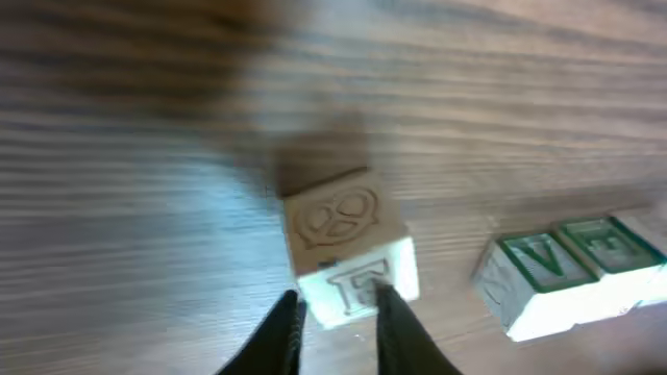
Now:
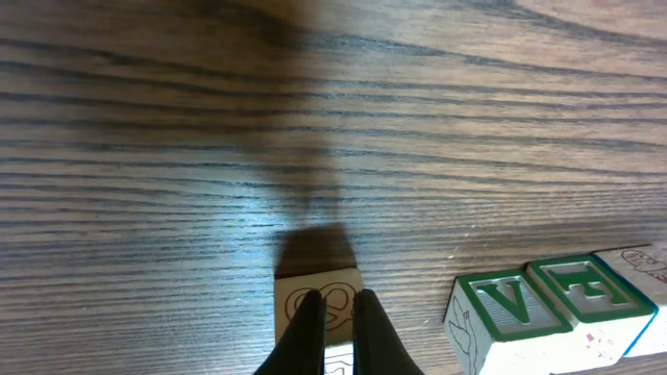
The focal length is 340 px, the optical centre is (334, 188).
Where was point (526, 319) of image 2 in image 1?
[561, 272]
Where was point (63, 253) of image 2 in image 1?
[133, 223]
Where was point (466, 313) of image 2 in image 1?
[502, 268]
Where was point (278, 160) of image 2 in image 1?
[359, 127]
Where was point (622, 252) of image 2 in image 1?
[633, 212]
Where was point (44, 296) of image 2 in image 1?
[108, 266]
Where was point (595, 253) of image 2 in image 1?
[610, 213]
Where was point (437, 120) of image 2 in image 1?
[508, 88]
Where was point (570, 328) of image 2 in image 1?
[597, 279]
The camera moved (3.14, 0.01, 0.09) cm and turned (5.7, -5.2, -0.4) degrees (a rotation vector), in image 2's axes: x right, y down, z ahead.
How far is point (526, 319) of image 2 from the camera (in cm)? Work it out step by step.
Match in image 1: (561, 272)
Lens distortion: small
With the camera's turn undone = (561, 272) rotated by (-5.7, 5.2, 0.4) degrees = (616, 318)
Parallax in x = 616 - 526 = 90 px
Pixels from centre = 616 - 334 = 282 px
Depth = (focal length * move right - pixels from centre * move ahead) / parallax = (340 * 3.14 - 282 * 0.09) / 90 = (1067.6 - 25.38) / 90 = 1042.22 / 90 = 11.6 cm
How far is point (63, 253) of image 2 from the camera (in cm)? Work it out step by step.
Match in image 1: (133, 223)
Lens distortion: small
With the camera's turn undone = (133, 223) rotated by (-5.7, 5.2, 0.4) degrees = (170, 254)
Parallax in x = 170 - 63 = 107 px
Pixels from centre = 170 - 334 = -164 px
Depth = (focal length * move right - pixels from centre * move ahead) / parallax = (340 * 3.14 - (-164) * 0.09) / 107 = (1067.6 - (-14.76)) / 107 = 1082.36 / 107 = 10.1 cm
